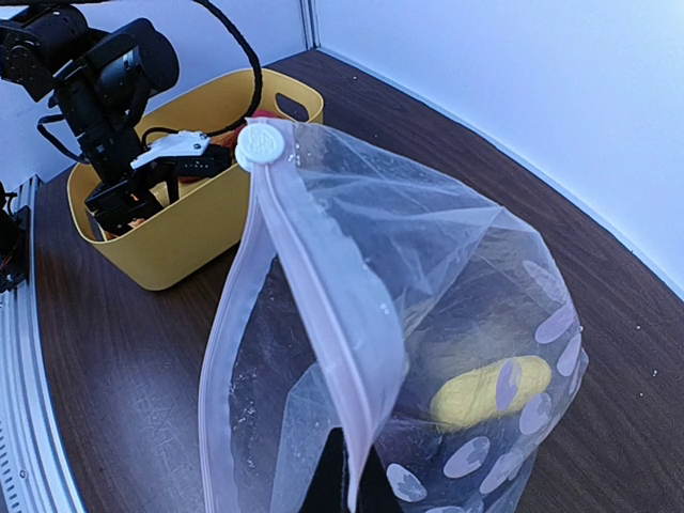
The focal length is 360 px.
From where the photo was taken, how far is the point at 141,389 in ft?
1.05

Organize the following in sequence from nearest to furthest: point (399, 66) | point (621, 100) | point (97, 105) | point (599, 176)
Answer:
point (97, 105) < point (621, 100) < point (599, 176) < point (399, 66)

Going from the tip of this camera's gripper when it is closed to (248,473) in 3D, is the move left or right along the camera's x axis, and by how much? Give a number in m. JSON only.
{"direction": "left", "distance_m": 0.091}

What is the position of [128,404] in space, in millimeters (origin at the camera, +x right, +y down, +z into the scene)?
(-228, 157, 309)

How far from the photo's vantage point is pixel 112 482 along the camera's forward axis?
0.850 feet

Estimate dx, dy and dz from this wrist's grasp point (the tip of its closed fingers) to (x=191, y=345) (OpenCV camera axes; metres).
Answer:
(-0.165, 0.041, 0.257)

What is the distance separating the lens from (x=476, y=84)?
0.51 metres

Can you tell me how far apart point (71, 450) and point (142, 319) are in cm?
18.0

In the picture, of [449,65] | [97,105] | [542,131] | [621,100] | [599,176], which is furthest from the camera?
[449,65]

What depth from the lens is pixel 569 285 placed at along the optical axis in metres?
0.36

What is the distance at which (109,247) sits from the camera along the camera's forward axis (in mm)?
292

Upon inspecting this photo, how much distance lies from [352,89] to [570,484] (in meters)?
0.67

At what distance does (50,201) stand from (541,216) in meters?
0.82

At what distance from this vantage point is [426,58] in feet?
1.82

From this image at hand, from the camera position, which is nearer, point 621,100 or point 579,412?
point 579,412

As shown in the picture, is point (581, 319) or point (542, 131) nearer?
point (581, 319)

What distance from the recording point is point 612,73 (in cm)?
31.6

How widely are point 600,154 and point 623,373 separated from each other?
27.9 cm

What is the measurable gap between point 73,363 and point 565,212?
0.66m

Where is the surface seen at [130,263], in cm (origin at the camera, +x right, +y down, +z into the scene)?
(-21.7, 0.9, 32.0)

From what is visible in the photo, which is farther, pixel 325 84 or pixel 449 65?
pixel 325 84

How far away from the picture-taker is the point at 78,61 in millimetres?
221

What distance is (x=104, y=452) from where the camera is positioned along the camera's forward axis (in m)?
0.28

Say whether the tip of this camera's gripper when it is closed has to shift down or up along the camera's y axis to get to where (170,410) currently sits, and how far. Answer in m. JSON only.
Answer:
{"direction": "down", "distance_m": 0.101}

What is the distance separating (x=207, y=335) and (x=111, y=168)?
7.71 inches

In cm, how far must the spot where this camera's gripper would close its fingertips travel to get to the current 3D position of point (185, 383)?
29.5

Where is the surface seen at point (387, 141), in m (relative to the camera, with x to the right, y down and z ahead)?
(0.060, -0.168, 0.523)
